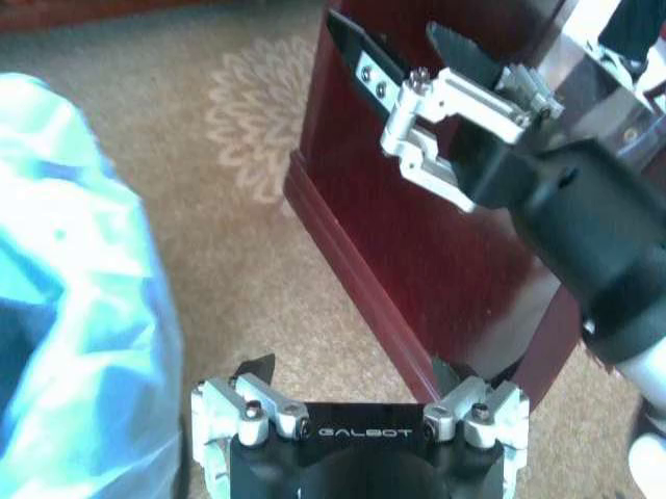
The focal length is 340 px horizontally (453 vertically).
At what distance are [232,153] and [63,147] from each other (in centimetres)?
41.2

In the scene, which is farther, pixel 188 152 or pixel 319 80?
pixel 188 152

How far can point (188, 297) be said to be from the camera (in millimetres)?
481

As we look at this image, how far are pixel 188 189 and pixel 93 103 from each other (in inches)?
8.34

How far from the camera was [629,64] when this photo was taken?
120.0 centimetres

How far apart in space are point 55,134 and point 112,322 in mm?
106

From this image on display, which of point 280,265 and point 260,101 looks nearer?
point 280,265

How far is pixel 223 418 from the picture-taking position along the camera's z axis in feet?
0.419

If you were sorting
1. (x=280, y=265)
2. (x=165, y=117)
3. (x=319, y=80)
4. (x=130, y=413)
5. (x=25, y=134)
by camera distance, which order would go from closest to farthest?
(x=130, y=413) → (x=25, y=134) → (x=319, y=80) → (x=280, y=265) → (x=165, y=117)

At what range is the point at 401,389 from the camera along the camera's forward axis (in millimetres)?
505

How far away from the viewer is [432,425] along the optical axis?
0.392ft

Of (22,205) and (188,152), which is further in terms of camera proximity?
(188,152)

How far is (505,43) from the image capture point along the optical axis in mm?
334

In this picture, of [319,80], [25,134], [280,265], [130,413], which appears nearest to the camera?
[130,413]

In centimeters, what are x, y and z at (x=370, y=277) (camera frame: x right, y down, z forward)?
(4.9, 2.6, 50.8)

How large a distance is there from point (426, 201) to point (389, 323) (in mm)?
158

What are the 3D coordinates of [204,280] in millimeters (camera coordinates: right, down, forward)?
(-197, 30, 497)

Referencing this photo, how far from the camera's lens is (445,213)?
0.402 meters

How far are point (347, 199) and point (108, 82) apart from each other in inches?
18.66

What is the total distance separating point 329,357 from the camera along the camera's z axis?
1.626 feet

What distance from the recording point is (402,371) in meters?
0.508

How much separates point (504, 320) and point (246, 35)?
717 millimetres

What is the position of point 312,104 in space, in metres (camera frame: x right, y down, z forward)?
(-0.038, -0.166, 0.502)
